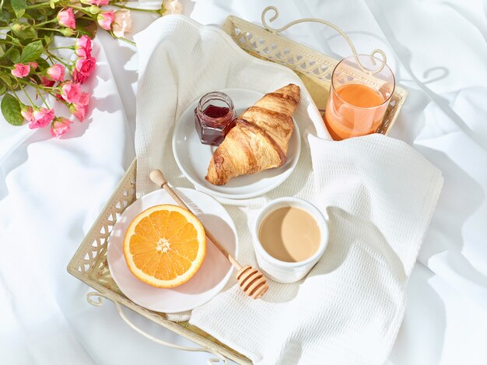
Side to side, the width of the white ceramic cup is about 7.8cm.
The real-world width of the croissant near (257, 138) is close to 6.3cm.
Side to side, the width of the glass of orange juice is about 6.2cm.
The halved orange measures 7.8cm across.
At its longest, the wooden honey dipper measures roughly 15.1cm.
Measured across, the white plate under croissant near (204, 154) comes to 12.4cm.
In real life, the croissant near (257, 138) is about 12.5cm long.
